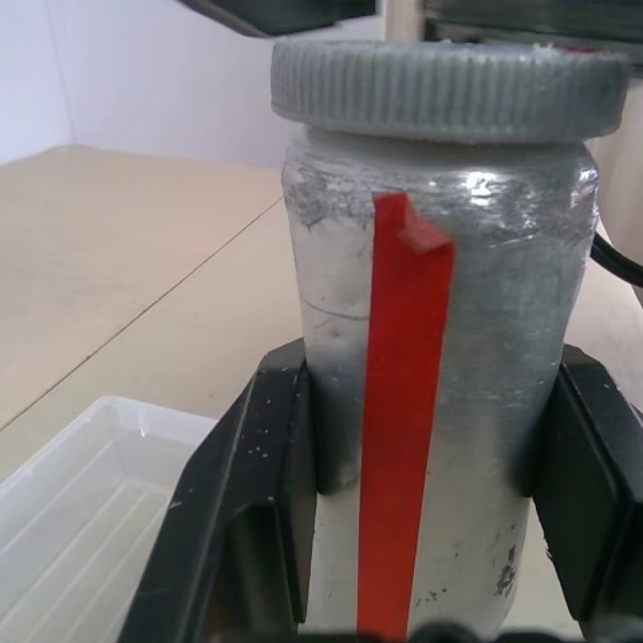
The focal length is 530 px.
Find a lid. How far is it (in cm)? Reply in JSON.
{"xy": [445, 87], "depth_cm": 5.6}
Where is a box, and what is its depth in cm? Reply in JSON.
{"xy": [58, 509], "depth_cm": 22.3}
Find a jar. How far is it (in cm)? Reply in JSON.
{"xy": [438, 336], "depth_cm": 6.4}
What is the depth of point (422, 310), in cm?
6.2
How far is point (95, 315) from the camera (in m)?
0.396
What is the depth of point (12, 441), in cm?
28.3
